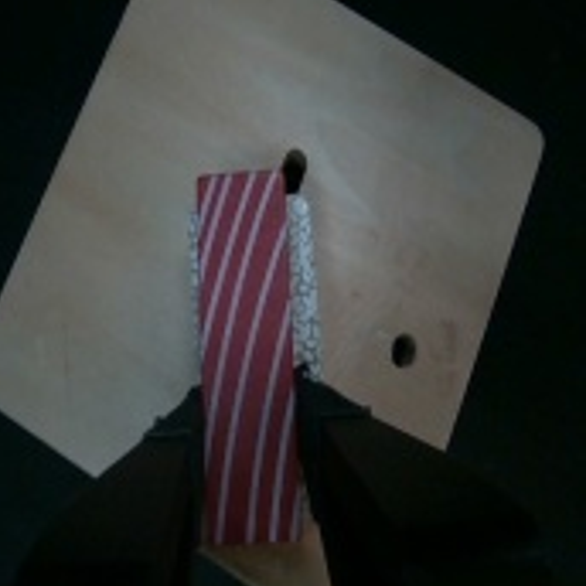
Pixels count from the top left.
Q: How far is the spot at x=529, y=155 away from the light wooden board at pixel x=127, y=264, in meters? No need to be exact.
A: 0.14 meters.
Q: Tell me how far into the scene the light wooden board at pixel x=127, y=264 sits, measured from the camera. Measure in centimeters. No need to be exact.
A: 18 centimeters.
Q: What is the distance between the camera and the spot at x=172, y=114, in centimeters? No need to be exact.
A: 18 centimeters.
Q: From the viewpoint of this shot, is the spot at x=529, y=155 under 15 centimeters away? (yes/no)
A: No.
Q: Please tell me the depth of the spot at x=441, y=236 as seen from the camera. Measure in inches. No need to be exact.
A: 7 inches.
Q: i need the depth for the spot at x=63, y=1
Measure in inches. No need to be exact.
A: 11 inches.
